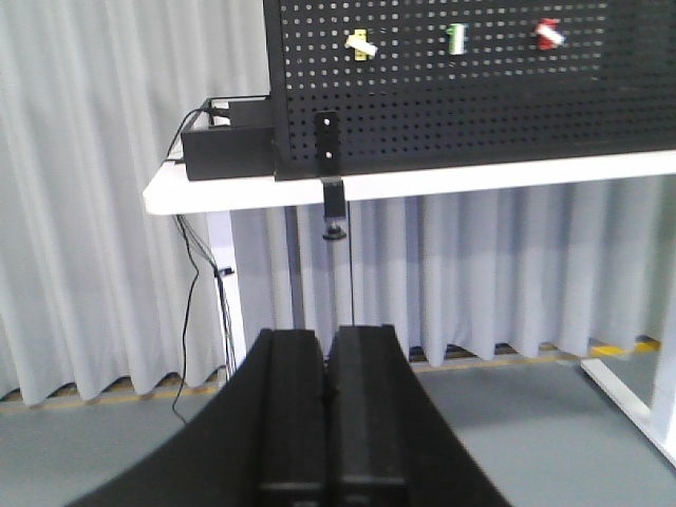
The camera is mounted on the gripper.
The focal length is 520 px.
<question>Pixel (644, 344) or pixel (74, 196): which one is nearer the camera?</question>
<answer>pixel (74, 196)</answer>
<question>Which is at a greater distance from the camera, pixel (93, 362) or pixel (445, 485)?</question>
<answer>pixel (93, 362)</answer>
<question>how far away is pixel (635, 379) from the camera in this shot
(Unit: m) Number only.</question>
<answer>1.62</answer>
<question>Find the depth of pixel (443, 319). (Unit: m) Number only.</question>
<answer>1.65</answer>
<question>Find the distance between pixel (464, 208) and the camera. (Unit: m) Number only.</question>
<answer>1.55</answer>
